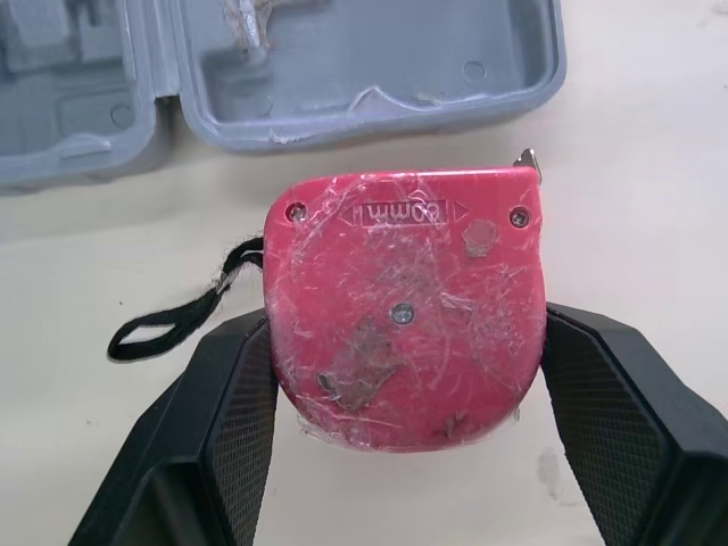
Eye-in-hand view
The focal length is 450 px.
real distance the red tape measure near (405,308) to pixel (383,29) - 11 cm
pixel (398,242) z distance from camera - 9 cm
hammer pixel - Not in view
